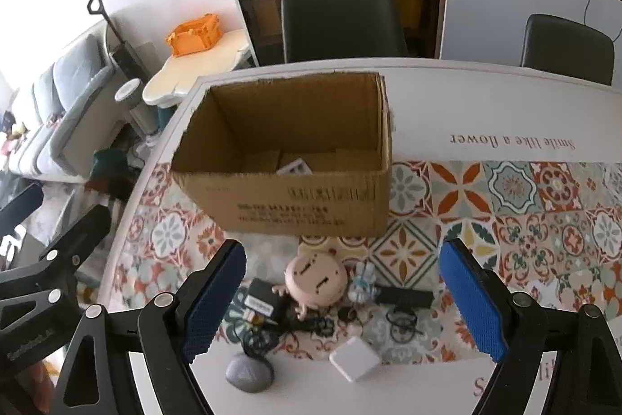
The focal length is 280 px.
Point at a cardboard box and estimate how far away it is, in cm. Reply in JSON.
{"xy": [244, 131], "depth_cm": 39.9}
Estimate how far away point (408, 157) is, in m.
0.429
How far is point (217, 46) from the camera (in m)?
1.306
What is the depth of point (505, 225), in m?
0.340
